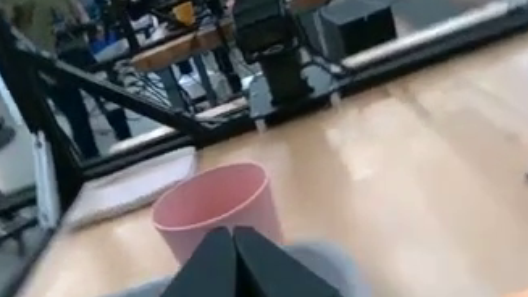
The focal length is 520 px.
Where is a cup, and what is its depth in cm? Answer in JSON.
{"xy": [207, 204], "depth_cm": 37.1}
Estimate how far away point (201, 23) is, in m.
2.221
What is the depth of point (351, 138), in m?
0.604
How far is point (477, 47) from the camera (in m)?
0.697
